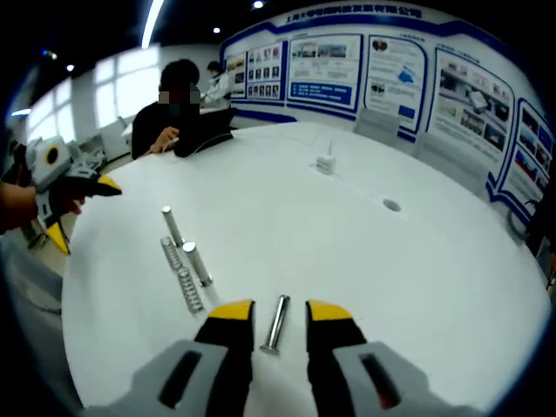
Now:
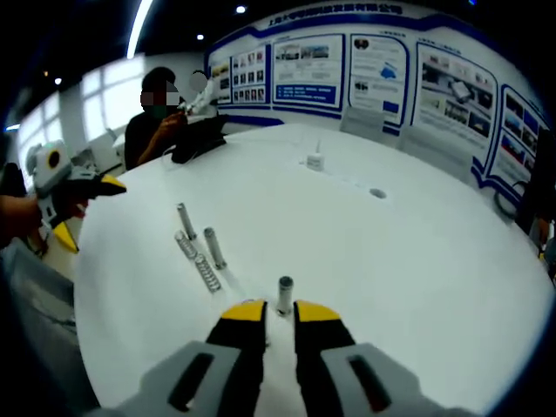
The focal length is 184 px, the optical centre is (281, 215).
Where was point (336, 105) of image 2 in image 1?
[351, 106]
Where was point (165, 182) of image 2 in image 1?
[164, 177]
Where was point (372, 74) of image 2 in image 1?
[389, 77]
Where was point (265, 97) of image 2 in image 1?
[279, 93]
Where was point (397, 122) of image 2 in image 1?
[413, 128]
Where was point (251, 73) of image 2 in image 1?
[266, 69]
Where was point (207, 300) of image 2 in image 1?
[189, 319]
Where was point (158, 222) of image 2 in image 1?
[149, 221]
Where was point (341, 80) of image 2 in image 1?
[357, 81]
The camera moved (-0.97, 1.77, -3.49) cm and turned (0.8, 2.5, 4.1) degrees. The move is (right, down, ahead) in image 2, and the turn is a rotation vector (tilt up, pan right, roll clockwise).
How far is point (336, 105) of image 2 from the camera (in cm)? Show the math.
Match in image 1: (351, 106)
Lens distortion: too large to triangulate
Depth by eye: about 186.3 cm
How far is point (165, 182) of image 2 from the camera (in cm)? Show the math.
Match in image 1: (164, 177)
Lens distortion: too large to triangulate
Depth by eye: about 40.2 cm
